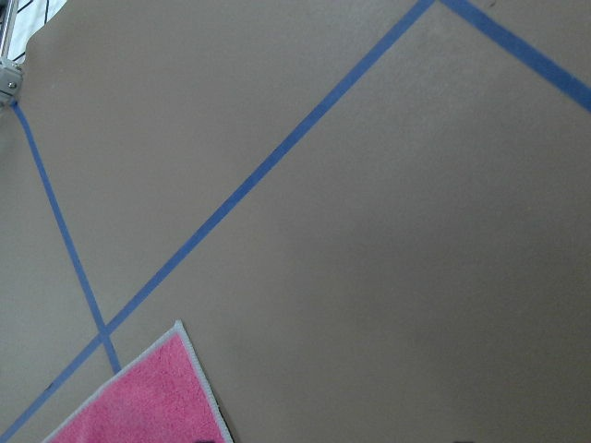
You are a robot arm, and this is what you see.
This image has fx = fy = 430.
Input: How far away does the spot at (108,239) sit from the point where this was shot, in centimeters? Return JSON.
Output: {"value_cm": 41.5}
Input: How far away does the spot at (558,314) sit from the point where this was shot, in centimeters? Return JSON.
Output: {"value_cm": 22.1}
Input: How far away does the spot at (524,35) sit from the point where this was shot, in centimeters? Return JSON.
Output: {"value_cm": 25.2}
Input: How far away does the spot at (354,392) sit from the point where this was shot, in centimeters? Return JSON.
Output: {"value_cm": 26.8}
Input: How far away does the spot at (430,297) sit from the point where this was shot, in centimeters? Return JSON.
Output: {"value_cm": 25.4}
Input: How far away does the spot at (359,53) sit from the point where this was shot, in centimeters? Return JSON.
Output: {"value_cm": 30.8}
